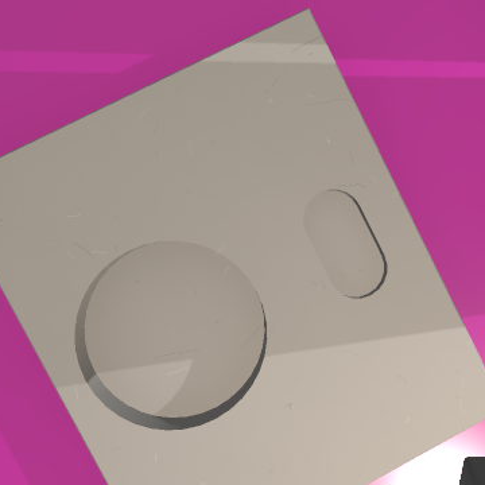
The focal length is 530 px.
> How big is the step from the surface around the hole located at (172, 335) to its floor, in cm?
1.0
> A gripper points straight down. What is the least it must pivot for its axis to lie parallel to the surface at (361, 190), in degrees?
89
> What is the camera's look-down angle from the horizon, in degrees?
88
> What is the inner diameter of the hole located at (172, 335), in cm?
5.3
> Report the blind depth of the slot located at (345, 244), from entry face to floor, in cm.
0.3
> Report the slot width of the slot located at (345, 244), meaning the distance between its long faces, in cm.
1.7
